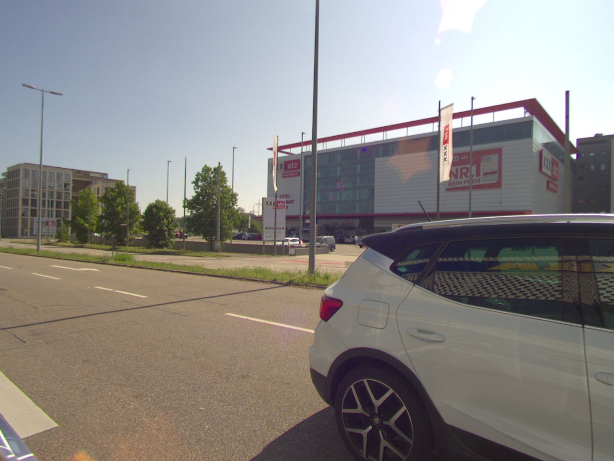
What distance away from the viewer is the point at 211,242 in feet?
152

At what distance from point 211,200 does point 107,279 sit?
32136mm

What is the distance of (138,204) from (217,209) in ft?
98.5

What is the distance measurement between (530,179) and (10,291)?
83935 mm

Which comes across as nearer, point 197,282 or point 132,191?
point 197,282

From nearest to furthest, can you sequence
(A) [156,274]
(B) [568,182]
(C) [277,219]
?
(A) [156,274] < (B) [568,182] < (C) [277,219]

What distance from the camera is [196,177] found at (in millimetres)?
46258

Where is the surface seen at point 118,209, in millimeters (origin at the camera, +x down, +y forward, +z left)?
(-3209, 61210, 29607)

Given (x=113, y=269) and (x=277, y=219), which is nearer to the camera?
(x=113, y=269)

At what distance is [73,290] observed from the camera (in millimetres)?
10532

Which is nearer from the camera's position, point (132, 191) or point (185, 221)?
point (185, 221)

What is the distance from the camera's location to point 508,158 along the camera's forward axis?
259ft

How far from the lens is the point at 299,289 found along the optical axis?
33.6 ft

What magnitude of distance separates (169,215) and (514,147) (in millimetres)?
66273

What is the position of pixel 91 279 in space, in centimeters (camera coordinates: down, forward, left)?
(159, 1313, 726)

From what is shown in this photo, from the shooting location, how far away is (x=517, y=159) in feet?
255

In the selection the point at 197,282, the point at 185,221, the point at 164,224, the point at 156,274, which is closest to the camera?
the point at 197,282

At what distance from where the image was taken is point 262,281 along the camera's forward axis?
38.1 feet

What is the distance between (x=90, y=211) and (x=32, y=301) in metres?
74.0

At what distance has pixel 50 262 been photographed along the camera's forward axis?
21.4 m

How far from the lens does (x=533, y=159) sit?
76.9 meters

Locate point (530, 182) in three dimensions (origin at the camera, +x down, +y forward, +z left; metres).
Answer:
(-9.01, 76.29, -43.10)

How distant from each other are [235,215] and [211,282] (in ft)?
115
